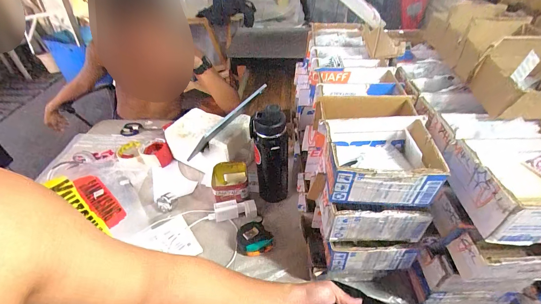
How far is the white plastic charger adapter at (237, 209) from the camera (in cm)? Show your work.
Edges: (214, 212), (256, 207)
Actual size ≈ 10.9 cm
Apparent size = sqrt((256 - 214)^2 + (212 - 207)^2) = 42 px
Focal length ≈ 270 px
Depth = focal length * actual size / apparent size = 270 * 10.9 / 42 = 70.1 cm
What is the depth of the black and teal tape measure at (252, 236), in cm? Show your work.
Edges: (236, 238), (273, 238)
Actual size ≈ 8.7 cm
Apparent size = 273 - 236 = 37 px
Depth = focal length * actual size / apparent size = 270 * 8.7 / 37 = 63.5 cm
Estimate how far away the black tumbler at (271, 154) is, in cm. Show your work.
Edges: (266, 106), (276, 202)
Actual size ≈ 25.0 cm
Apparent size = sqrt((276 - 266)^2 + (202 - 106)^2) = 97 px
Depth = focal length * actual size / apparent size = 270 * 25.0 / 97 = 69.6 cm
